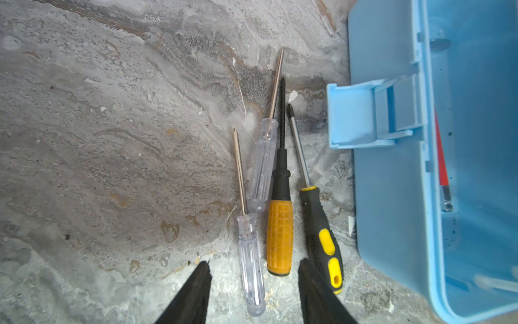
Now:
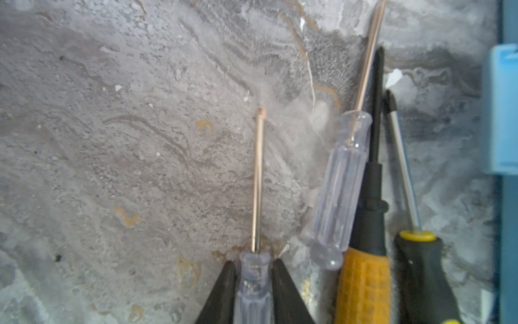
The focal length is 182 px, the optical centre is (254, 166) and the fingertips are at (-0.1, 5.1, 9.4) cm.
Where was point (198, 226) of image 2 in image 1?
[174, 200]
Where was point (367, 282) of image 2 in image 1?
[279, 215]
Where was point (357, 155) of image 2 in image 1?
[269, 145]
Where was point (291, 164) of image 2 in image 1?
[234, 153]
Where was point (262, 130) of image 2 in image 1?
[213, 133]
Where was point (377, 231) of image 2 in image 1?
[284, 187]
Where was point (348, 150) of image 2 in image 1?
[265, 142]
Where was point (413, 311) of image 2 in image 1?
[308, 230]
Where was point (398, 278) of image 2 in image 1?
[303, 216]
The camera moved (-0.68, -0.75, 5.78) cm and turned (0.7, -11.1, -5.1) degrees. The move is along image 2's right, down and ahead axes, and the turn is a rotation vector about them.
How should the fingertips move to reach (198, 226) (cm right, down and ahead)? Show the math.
In image 1: (174, 200)
Lens distortion: small
With the camera's turn undone = (174, 200) rotated by (-0.7, 11.1, 5.1) degrees = (211, 195)
Disparity in y = 195 - 226 = -31 px
Pixels from centre = 195 - 166 = 29 px
Depth = (focal length * move down - pixels from centre * move ahead) / disparity = (182 * (-0.75) - 29 * 5.78) / (-31) = (-136.5 - 167.62) / (-31) = -304.12 / (-31) = 9.8 cm
Right of the camera ≈ -3.0 cm
Down from the camera ≈ 3.0 cm
From the fingertips = (right, down, depth) - fingertips = (-3.0, 3.0, 9.8) - (-0.1, 5.1, 9.4) = (-2.9, -2.1, 0.4) cm
Between the fingers? maybe
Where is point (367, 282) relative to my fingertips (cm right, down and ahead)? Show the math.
In image 1: (279, 215)
Lens distortion: small
With the camera's turn undone = (279, 215) rotated by (-0.7, 11.1, 5.1) degrees = (312, 223)
Disparity in y = 223 - 282 = -59 px
Pixels from centre = 223 - 166 = 57 px
Depth = (focal length * move down - pixels from centre * move ahead) / disparity = (182 * (-0.75) - 57 * 5.78) / (-59) = (-136.5 - 329.46) / (-59) = -465.96 / (-59) = 7.9 cm
Right of the camera ≈ 4.9 cm
Down from the camera ≈ 4.7 cm
From the fingertips = (right, down, depth) - fingertips = (4.9, 4.7, 7.9) - (-0.1, 5.1, 9.4) = (5.0, -0.4, -1.5) cm
Between the fingers? maybe
